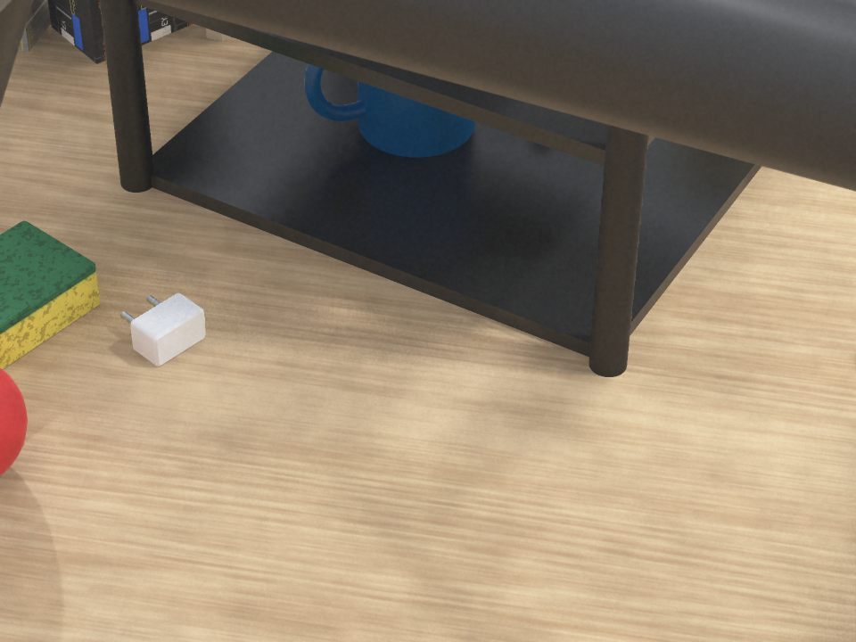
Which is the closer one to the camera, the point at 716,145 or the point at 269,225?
the point at 716,145

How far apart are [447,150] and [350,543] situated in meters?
0.32

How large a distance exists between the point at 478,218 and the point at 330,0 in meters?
0.63

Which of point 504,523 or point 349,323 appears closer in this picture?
point 504,523

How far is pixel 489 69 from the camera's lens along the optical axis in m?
0.62

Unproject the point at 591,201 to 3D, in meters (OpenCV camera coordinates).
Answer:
(0.098, -0.071, 1.234)

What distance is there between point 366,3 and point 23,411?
51.3 centimetres

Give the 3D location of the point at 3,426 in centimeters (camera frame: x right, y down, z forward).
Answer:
(-21.3, 5.3, 103.5)

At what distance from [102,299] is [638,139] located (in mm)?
337

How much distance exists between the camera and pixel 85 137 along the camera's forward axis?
4.252 ft

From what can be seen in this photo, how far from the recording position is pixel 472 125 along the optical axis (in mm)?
1280

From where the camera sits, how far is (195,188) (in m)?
1.24

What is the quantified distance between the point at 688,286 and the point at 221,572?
33.5 centimetres

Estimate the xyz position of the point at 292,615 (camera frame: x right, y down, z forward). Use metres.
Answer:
(-0.066, 0.143, 1.003)

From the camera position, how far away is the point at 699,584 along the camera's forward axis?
1.02m

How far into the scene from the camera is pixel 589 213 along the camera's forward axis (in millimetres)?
1225

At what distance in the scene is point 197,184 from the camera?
1.24 metres

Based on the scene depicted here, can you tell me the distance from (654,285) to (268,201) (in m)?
0.24

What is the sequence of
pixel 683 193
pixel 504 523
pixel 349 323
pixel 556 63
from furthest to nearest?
pixel 683 193 → pixel 349 323 → pixel 504 523 → pixel 556 63

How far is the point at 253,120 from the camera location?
1293 mm

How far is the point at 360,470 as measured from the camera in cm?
107.8

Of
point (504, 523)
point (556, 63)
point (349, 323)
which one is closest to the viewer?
point (556, 63)

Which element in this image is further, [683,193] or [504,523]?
[683,193]
